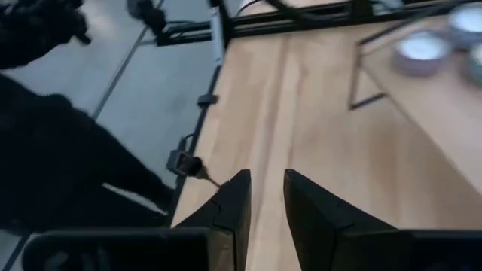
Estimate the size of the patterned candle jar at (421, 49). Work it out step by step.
Real size ≈ 6.4 cm
Edges: (421, 30), (421, 75)
Apparent size = 75 - 30 = 45 px
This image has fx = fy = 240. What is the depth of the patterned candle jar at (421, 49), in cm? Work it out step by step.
Depth = focal length · real size / apparent size = 240 · 6.4 / 45 = 34.1 cm
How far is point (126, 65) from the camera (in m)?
2.47
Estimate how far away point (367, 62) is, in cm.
37.9
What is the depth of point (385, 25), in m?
0.59
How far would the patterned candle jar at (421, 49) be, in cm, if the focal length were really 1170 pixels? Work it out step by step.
Depth = focal length · real size / apparent size = 1170 · 6.4 / 45 = 166.4 cm
